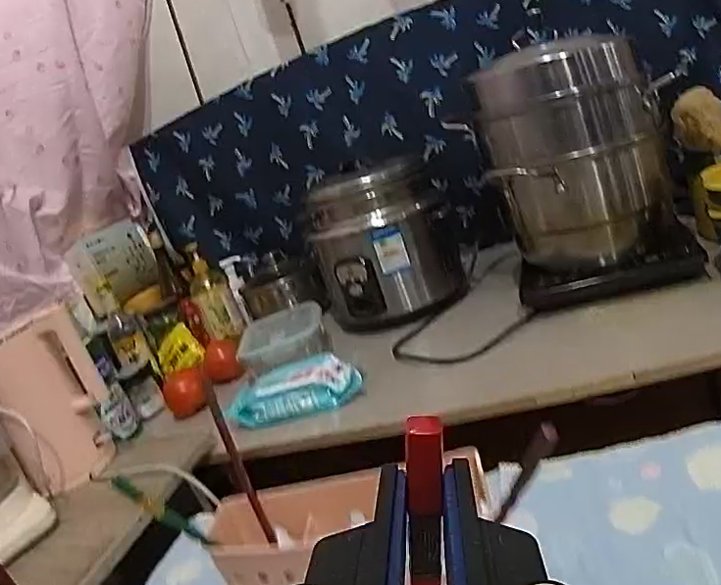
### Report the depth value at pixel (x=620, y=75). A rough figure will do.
Pixel (x=620, y=75) sits about 29 in away.

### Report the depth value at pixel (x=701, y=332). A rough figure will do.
Pixel (x=701, y=332) sits about 25 in away.

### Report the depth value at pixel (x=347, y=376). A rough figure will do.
Pixel (x=347, y=376) sits about 33 in away.

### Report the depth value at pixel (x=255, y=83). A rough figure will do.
Pixel (x=255, y=83) sits about 49 in away.

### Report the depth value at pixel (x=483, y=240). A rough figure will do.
Pixel (x=483, y=240) sits about 50 in away.

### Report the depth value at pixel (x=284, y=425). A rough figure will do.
Pixel (x=284, y=425) sits about 32 in away.

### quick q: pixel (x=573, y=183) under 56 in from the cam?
yes

